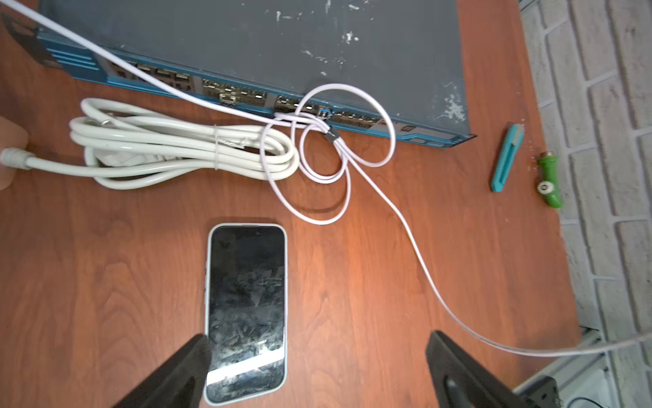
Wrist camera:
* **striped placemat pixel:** not visible
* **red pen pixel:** no red pen in view
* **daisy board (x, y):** daisy board not found
